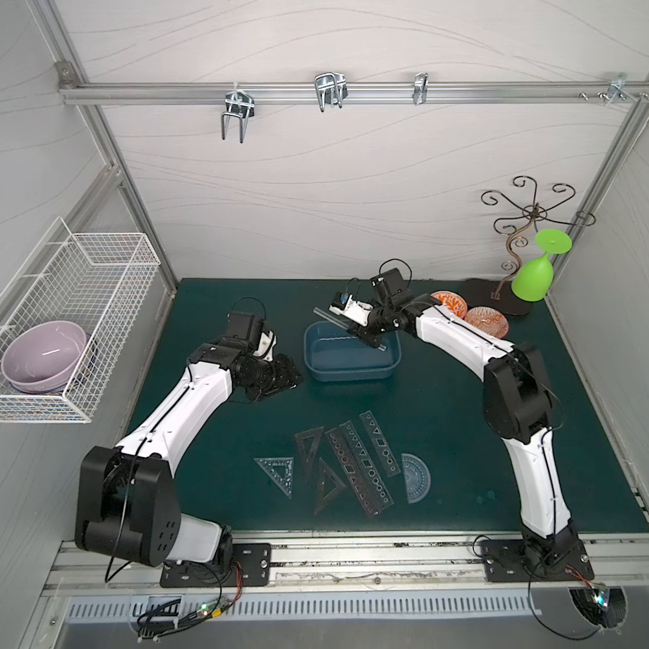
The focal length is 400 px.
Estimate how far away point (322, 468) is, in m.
0.87
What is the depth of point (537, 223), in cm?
92.4
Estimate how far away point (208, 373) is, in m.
0.57
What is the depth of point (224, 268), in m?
1.22
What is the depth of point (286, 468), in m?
0.87
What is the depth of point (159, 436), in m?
0.47
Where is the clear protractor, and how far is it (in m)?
(417, 479), 0.859 m
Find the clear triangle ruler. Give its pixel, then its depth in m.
(280, 468), 0.872 m
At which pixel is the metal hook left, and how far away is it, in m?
(240, 105), 0.794 m
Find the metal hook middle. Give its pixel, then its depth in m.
(331, 85), 0.776 m
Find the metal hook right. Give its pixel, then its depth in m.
(617, 87), 0.775 m
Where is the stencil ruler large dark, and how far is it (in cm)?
(349, 449), 89.8 cm
